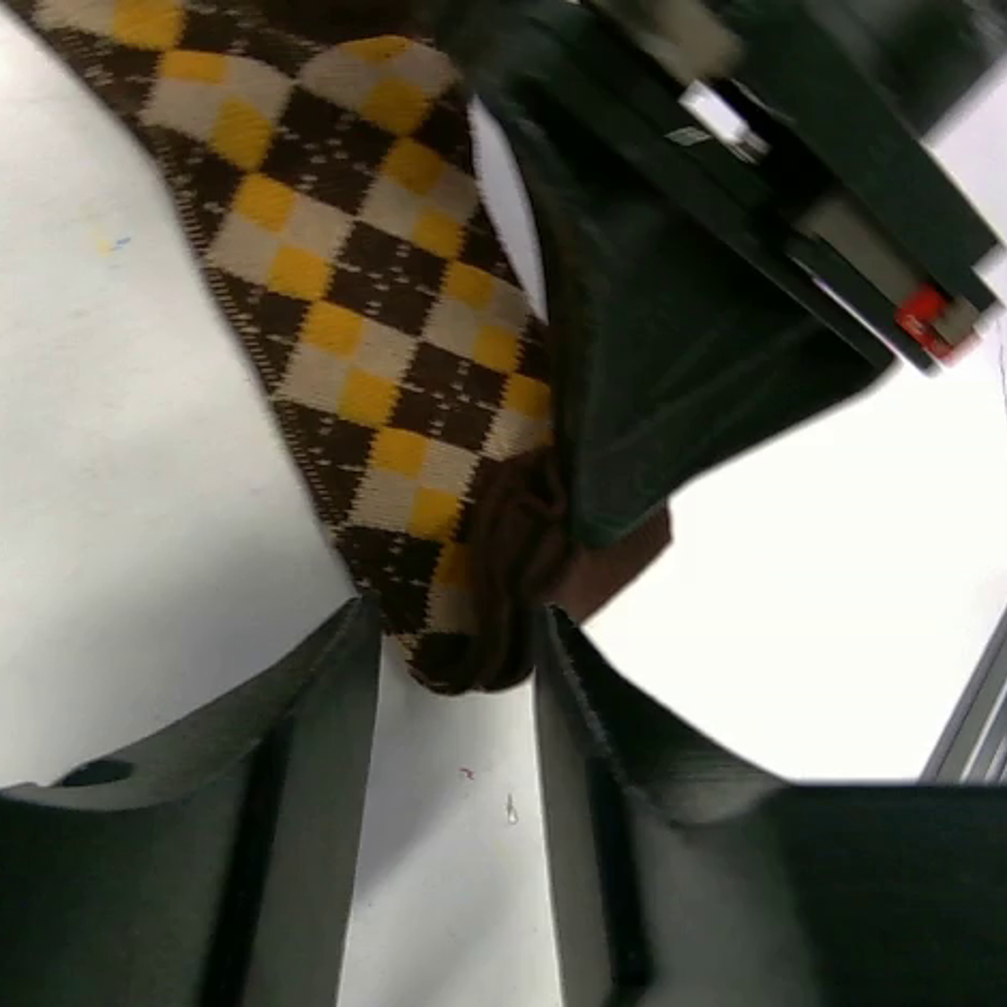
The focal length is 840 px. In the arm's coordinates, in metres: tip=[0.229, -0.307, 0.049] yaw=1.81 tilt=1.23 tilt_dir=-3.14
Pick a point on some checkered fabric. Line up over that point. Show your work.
Checkered fabric: at (316, 161)
Spot straight below the gripper: (361, 642)
Offset right in the image ≈ -0.024 m
Offset up in the image ≈ 0.101 m
Image right, in the arm's axes = (cos(yaw), sin(yaw)) = (cos(1.81), sin(1.81)) = (-0.237, 0.972)
Image up, in the arm's axes = (-sin(yaw), cos(yaw)) = (-0.972, -0.237)
Move = offset right · image right + offset up · image up = -0.024 · (-0.237, 0.972) + 0.101 · (-0.972, -0.237) = (-0.092, -0.047) m
New position = tip + move = (0.229, -0.307) + (-0.092, -0.047) = (0.137, -0.354) m
Length of the move = √((-0.092)² + (-0.047)²) = 0.103 m
Lined up to begin with (within 0.02 m)? 0.103 ≥ 0.02, so no
